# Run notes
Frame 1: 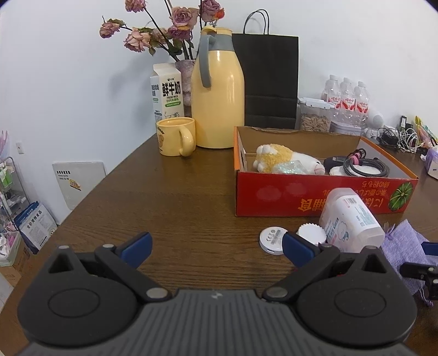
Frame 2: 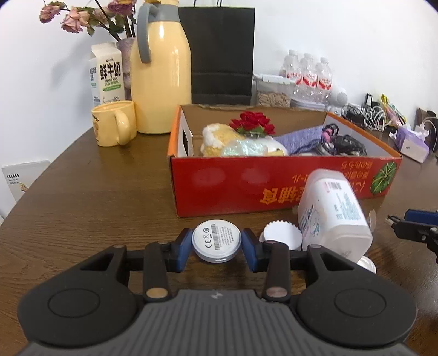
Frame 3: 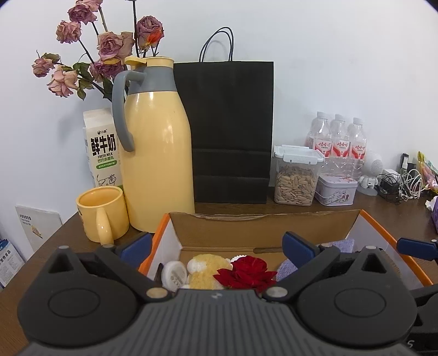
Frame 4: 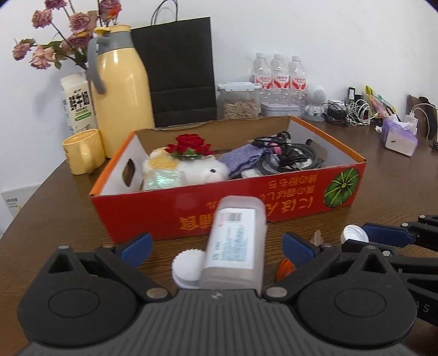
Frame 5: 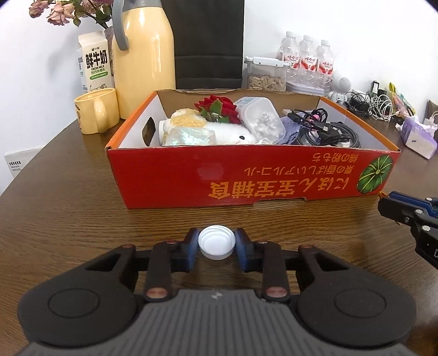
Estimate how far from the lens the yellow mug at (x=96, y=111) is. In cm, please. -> 30.9 cm
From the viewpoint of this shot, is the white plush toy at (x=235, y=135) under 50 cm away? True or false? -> True
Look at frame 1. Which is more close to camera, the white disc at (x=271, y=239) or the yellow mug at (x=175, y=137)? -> The white disc
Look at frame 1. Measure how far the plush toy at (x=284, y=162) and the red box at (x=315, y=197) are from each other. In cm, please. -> 7.7 cm
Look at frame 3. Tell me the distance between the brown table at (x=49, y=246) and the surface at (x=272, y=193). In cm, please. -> 54.4 cm
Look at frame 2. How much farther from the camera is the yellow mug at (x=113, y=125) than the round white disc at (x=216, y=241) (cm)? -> 21.3 cm
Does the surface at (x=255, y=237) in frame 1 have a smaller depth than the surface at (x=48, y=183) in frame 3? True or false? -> True
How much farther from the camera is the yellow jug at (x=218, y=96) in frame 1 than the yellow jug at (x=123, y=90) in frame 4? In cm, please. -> 8.6 cm
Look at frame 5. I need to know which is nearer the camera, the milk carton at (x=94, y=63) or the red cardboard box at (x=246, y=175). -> The red cardboard box
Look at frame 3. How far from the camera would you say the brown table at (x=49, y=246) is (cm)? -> 28.9 cm
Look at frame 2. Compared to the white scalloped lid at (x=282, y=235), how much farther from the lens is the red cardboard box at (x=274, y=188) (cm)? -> 3.0 cm
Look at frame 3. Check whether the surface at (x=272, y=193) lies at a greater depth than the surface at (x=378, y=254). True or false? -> True
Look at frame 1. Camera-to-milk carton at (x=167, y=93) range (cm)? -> 53.6 cm
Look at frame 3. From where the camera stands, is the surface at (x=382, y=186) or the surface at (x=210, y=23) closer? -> The surface at (x=210, y=23)
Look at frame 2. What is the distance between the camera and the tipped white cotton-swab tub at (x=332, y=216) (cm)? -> 12.8 cm
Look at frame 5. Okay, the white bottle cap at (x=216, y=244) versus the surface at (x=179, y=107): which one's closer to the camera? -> The white bottle cap at (x=216, y=244)
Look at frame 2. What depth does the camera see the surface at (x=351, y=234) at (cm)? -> 11.3 cm
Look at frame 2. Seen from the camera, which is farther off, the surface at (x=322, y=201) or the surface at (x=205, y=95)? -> The surface at (x=205, y=95)
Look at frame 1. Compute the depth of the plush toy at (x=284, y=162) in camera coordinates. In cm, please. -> 30.4 cm
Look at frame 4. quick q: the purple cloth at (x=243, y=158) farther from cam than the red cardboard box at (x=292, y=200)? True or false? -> True
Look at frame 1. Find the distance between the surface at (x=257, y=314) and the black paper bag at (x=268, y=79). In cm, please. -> 63.0 cm
